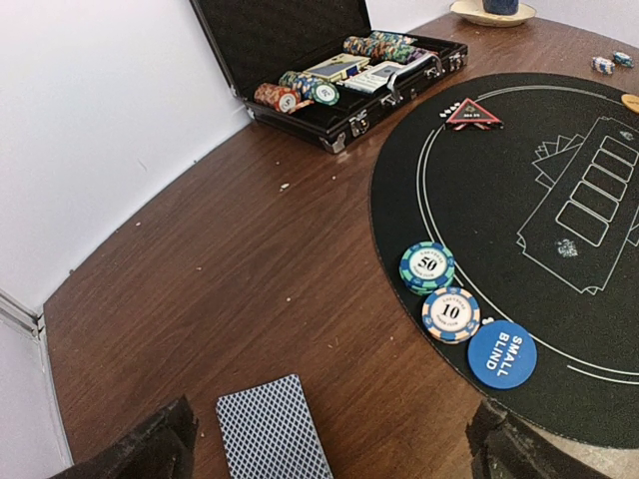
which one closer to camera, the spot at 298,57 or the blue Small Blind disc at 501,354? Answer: The blue Small Blind disc at 501,354
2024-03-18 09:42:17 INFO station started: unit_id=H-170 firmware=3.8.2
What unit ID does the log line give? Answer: The unit ID is H-170.
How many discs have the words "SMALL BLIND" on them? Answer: There is one disc with those words on it.
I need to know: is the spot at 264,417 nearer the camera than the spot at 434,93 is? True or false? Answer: True
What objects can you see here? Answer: I can see an open black case of poker chips and cards, a round black poker mat, loose chips, a blue disc, a red and black triangular item, and a patterned rectangular object on a wooden table.
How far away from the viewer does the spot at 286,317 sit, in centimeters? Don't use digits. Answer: Twenty-six centimetres
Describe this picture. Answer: A dark wooden table against a white wall holds a round black poker mat with chips on it and an open case of poker supplies, with dark gripper fingers at the bottom edge.
